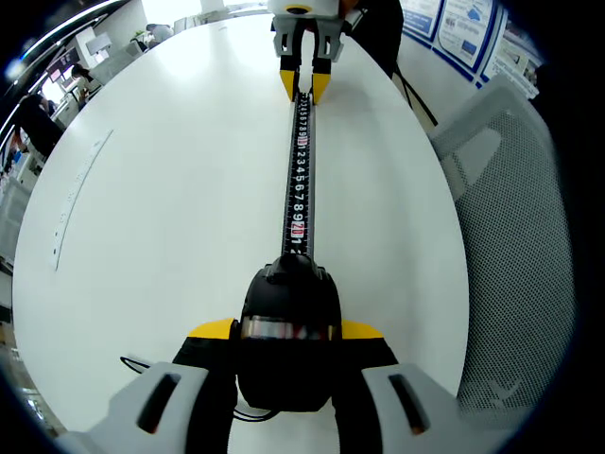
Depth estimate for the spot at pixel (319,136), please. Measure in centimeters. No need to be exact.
21 centimeters
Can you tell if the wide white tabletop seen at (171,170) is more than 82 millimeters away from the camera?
Yes
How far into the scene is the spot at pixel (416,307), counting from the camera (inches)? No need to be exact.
6 inches
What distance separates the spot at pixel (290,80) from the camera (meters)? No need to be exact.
0.21 meters
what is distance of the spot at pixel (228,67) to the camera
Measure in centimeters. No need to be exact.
30 centimeters
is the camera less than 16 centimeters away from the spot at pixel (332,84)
No
